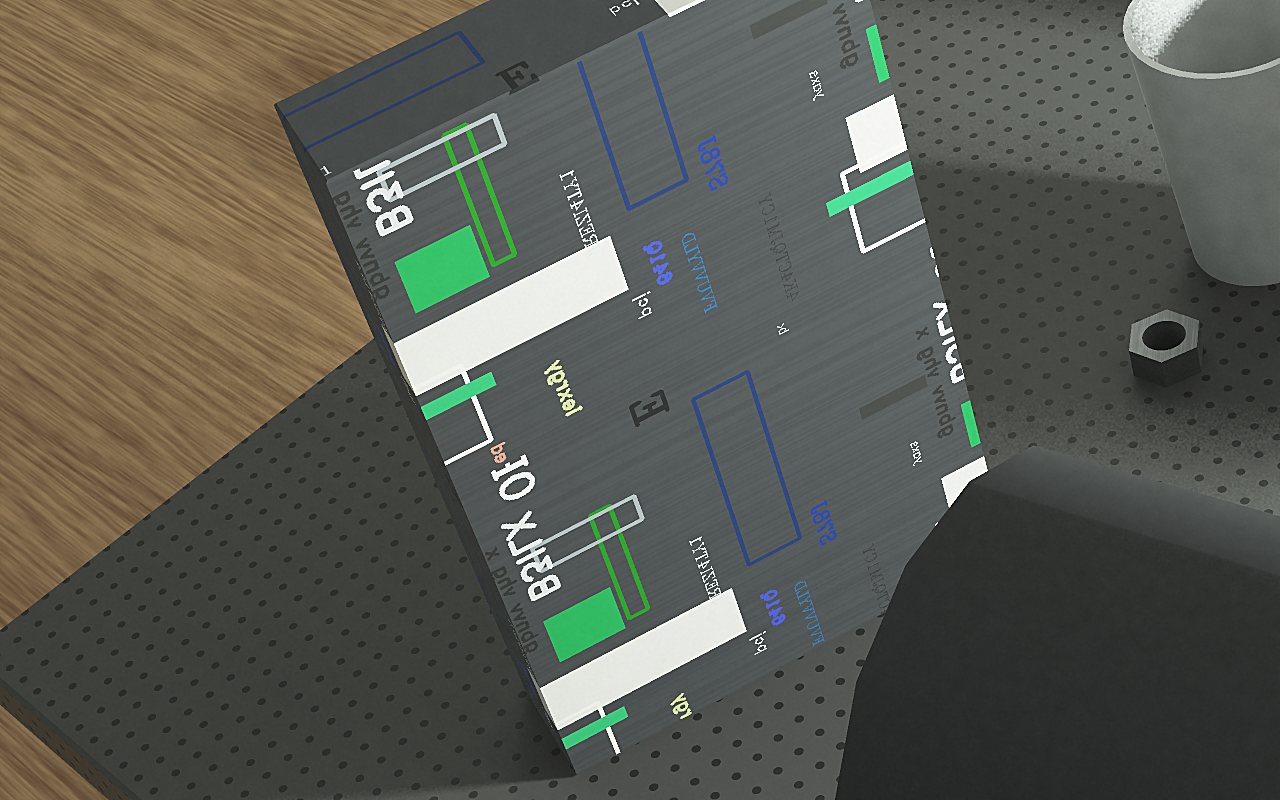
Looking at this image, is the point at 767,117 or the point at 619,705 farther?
the point at 619,705

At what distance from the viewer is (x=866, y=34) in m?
0.91

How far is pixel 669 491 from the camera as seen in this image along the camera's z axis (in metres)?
0.98

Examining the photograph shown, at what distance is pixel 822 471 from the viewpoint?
1.00 meters

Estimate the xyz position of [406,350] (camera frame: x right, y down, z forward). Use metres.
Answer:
(-0.073, -0.015, 0.901)

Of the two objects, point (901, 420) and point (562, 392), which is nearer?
point (562, 392)

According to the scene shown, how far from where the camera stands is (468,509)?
94.7 centimetres

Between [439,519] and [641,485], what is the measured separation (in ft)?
0.66

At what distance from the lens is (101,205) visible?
113.74 inches

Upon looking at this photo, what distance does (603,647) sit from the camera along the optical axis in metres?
1.01

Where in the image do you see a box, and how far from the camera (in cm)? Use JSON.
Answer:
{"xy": [652, 331], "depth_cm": 93.8}

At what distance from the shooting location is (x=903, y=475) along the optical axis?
102.1 centimetres

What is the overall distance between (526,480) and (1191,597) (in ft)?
1.72

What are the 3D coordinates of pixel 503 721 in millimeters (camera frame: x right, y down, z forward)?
(-50, 118, 1066)

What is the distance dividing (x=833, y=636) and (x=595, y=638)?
0.10 metres

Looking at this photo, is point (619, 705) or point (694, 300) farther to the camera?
point (619, 705)

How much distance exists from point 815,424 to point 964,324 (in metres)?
0.19

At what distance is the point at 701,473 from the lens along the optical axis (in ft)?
3.22
